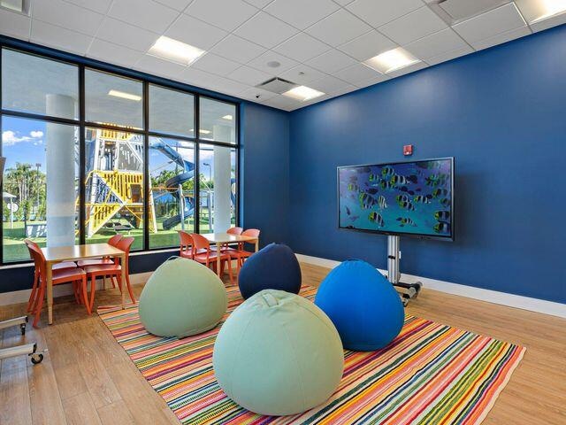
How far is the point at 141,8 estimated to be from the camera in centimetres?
334

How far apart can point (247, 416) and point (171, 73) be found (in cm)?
485

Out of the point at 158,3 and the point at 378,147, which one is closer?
the point at 158,3

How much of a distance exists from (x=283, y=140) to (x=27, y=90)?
4.39 meters

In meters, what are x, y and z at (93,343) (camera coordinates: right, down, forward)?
(-1.75, 1.20, 2.93)

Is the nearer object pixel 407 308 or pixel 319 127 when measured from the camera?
pixel 407 308

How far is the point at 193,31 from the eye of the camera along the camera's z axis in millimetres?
3768

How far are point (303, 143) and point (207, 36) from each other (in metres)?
3.21

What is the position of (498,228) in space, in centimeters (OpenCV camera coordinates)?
(279, 21, 412)

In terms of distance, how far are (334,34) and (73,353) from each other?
168 inches

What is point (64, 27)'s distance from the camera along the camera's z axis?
12.1 feet

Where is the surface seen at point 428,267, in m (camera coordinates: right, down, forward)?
(2.19, 0.83, 4.79)

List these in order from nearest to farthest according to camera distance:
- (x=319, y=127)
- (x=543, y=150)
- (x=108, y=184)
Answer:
1. (x=543, y=150)
2. (x=108, y=184)
3. (x=319, y=127)

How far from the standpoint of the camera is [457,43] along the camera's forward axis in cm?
403

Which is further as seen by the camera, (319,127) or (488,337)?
(319,127)

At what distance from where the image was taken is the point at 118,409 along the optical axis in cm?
201

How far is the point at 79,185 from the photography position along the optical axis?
4.70 m

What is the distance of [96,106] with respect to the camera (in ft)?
15.8

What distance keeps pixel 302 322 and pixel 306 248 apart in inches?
187

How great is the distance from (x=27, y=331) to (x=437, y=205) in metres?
4.79

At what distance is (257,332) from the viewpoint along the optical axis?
1.96 m

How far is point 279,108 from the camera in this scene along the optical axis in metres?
6.82

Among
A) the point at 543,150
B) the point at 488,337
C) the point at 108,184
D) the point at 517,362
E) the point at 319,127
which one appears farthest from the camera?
the point at 319,127
